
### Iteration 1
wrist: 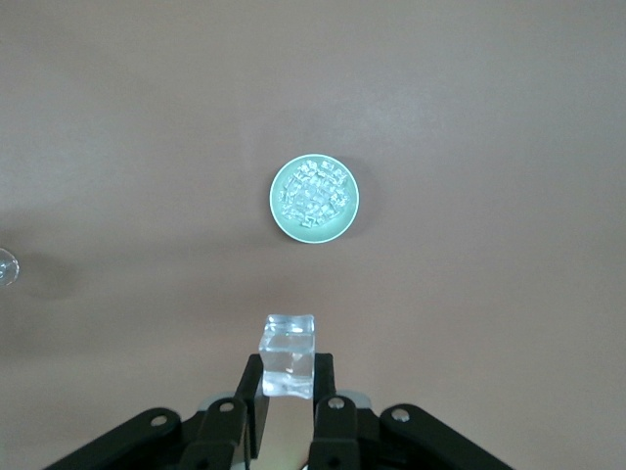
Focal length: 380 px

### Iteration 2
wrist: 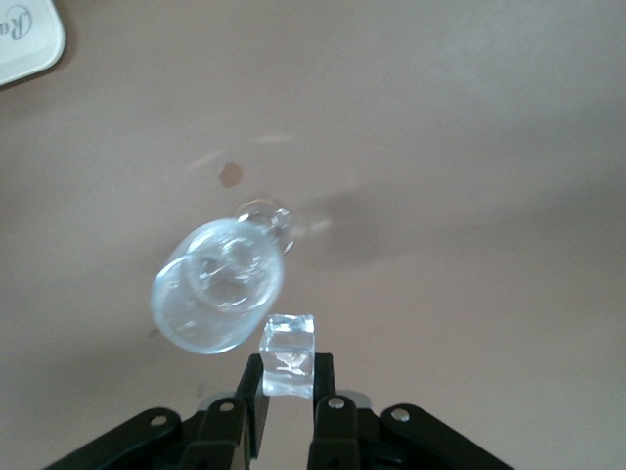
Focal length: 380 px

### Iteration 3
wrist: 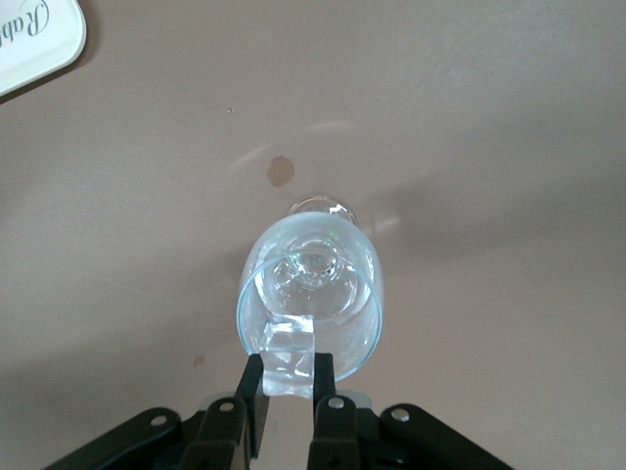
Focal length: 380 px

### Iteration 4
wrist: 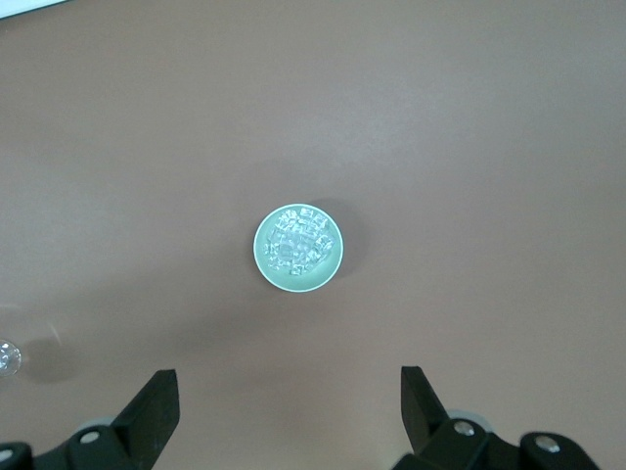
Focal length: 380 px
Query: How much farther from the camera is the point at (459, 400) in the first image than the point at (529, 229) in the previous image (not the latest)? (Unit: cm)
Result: 34.2 cm
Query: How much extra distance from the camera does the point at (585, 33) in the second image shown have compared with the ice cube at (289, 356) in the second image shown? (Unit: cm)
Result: 20.2 cm
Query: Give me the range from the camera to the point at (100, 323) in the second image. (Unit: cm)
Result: 43.9 cm
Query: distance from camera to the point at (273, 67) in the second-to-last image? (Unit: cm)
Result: 32.6 cm
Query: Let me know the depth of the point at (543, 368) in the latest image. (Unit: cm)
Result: 65.1 cm
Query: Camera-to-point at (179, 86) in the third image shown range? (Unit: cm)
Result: 33.2 cm
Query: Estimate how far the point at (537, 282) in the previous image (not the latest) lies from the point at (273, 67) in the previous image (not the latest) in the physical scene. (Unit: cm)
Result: 31.1 cm
